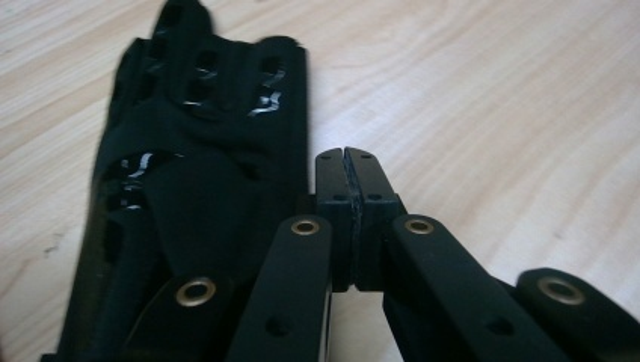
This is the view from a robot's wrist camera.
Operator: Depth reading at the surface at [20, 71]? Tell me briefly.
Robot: 16.9 centimetres or so.
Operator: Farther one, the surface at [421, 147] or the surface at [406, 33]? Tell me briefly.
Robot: My answer is the surface at [406, 33].
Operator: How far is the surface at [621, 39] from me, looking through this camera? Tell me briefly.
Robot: 16.9 centimetres.
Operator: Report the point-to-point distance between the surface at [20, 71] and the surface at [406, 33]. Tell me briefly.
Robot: They're about 20.3 centimetres apart.
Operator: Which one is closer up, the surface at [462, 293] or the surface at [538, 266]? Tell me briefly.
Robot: The surface at [462, 293] is closest.
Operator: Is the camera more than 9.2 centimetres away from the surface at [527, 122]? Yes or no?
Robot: Yes.
